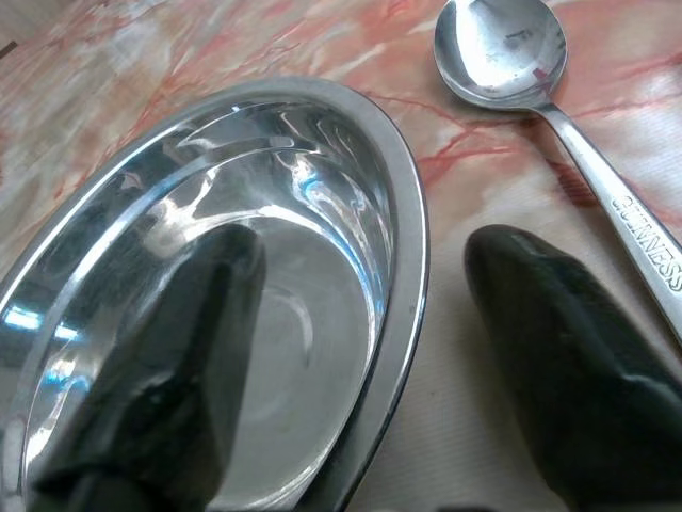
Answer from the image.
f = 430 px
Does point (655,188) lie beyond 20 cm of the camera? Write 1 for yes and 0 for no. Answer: 0
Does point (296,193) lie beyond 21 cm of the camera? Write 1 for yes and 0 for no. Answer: 0
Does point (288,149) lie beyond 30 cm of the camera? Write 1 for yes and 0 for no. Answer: 0
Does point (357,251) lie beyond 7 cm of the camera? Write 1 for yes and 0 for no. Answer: 1
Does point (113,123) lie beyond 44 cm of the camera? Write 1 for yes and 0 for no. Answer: 0
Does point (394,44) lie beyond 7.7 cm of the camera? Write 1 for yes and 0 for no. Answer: 1
